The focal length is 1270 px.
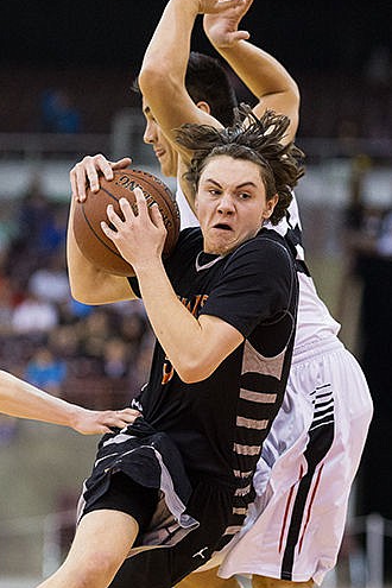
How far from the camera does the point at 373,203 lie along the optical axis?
16080 mm

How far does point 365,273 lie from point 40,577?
5.02 m

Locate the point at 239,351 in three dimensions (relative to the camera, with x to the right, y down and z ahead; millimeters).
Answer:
(134, 176, 3919)

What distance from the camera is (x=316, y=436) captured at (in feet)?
14.2

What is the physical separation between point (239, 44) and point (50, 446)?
10.7 meters

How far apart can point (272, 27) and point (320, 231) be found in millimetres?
7605

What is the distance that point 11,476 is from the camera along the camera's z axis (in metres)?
14.9

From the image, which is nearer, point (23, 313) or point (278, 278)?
point (278, 278)

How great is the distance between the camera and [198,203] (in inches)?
158

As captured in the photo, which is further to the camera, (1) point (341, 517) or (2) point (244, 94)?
(2) point (244, 94)

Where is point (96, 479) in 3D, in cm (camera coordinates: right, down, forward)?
(-30, 56, 386)

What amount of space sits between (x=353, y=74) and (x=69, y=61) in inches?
199

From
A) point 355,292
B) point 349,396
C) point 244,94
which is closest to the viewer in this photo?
point 349,396

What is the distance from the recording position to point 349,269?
48.3 ft

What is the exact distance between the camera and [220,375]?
3.93 meters

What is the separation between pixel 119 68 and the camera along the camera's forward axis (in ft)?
70.7

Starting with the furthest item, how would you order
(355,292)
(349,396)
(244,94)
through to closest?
1. (244,94)
2. (355,292)
3. (349,396)

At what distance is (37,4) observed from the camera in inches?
884

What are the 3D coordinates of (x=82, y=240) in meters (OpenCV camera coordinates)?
(-0.36, -0.17, 4.08)

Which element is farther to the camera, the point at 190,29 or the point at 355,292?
the point at 355,292

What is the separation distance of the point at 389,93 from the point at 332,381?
1592 cm

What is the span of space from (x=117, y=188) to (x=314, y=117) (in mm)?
15774

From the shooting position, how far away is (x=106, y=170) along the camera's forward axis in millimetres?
4039
